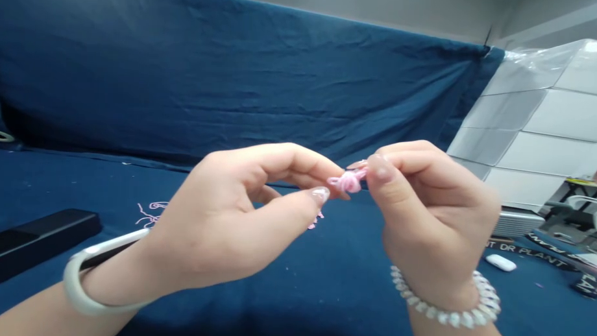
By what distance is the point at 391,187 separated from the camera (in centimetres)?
10.3

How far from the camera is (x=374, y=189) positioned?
0.11 meters

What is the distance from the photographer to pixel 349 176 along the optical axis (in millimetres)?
109

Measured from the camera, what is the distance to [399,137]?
0.71m

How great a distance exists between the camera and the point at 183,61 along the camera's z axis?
571mm

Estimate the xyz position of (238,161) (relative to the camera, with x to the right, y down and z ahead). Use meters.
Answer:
(-0.027, -0.004, 0.092)

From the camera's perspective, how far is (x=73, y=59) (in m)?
0.60

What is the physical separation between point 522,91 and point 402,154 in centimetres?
70.2

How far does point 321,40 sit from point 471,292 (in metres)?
0.71

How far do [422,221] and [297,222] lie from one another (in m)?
0.06

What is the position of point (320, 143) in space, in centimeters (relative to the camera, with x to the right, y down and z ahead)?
(7.5, -11.3, 70.1)

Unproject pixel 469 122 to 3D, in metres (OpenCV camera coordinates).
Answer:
(0.550, -0.194, 0.658)

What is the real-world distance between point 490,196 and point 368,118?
63.8 cm

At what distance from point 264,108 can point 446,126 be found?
0.61m

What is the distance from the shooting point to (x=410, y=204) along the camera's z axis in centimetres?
10.0

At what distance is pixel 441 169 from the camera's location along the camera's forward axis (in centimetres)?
10.2

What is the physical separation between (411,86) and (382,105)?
105 millimetres

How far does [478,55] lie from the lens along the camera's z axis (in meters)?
0.58
